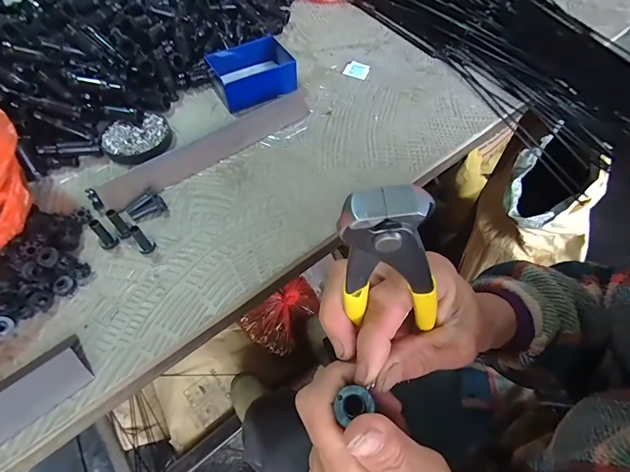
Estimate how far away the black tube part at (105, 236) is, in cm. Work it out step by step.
Edge pixels: (89, 223), (114, 247)
Actual size ≈ 3.6 cm
Size in the image = √((114 - 89)² + (247 - 223)²) = 35 px
Focal length ≈ 370 px
Depth = focal length × actual size / size in the image = 370 × 3.6 / 35 = 38.1 cm
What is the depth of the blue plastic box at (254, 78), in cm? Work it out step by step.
Edge pixels: (214, 86), (295, 59)
Actual size ≈ 12.2 cm
Size in the image = √((295 - 214)² + (86 - 59)²) = 85 px
Depth = focal length × actual size / size in the image = 370 × 12.2 / 85 = 53.1 cm
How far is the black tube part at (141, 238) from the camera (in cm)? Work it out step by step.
Edge pixels: (129, 229), (152, 251)
Actual size ≈ 3.2 cm
Size in the image = √((152 - 129)² + (251 - 229)²) = 32 px
Depth = focal length × actual size / size in the image = 370 × 3.2 / 32 = 37.0 cm
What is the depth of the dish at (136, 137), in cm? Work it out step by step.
Edge pixels: (102, 149), (171, 130)
Actual size ≈ 9.2 cm
Size in the image = √((171 - 102)² + (149 - 130)²) = 72 px
Depth = focal length × actual size / size in the image = 370 × 9.2 / 72 = 47.3 cm
